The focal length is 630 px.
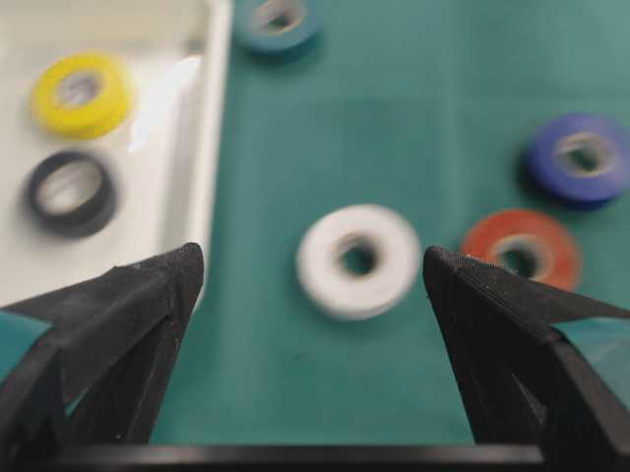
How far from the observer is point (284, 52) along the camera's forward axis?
1.713ft

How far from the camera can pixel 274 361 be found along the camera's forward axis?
0.421 meters

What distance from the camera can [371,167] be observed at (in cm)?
48.6

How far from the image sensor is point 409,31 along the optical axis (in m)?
0.545

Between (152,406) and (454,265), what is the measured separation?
0.072m

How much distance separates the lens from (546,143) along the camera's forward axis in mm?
470

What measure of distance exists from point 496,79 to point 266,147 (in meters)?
0.201

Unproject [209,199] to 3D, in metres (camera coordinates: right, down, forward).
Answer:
(-0.066, -0.022, 0.432)

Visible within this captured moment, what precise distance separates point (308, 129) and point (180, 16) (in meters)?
0.149

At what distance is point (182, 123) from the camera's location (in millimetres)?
505

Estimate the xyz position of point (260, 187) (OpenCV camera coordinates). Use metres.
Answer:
(-0.034, -0.034, 0.481)

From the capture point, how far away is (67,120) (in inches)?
19.10

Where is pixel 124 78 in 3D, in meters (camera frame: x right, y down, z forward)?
(-0.147, -0.125, 0.509)

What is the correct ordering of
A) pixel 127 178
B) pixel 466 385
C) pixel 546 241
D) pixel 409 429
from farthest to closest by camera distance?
pixel 127 178 > pixel 546 241 > pixel 409 429 > pixel 466 385

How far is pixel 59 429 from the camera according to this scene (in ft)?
0.297

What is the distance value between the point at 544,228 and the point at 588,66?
0.174 metres

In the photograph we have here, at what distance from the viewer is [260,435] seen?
1.312 feet

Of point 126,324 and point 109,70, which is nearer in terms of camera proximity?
point 126,324

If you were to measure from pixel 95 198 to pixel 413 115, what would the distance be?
255 mm

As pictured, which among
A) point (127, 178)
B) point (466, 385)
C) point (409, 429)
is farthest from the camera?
point (127, 178)

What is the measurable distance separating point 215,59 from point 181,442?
11.05 inches

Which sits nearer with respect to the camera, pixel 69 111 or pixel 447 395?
pixel 447 395

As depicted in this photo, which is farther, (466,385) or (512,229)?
(512,229)
